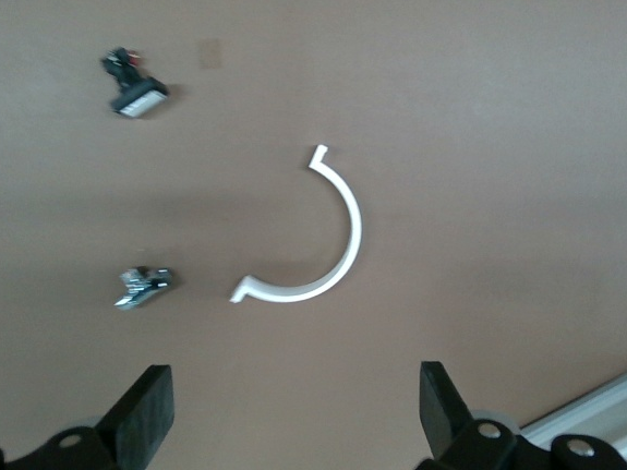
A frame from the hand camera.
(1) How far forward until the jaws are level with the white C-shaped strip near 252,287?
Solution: 294 mm
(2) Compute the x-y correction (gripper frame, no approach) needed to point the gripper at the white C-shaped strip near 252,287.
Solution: left by 69 mm; down by 45 mm
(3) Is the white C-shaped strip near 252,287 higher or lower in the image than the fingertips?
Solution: higher
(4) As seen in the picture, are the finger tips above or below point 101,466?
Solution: above
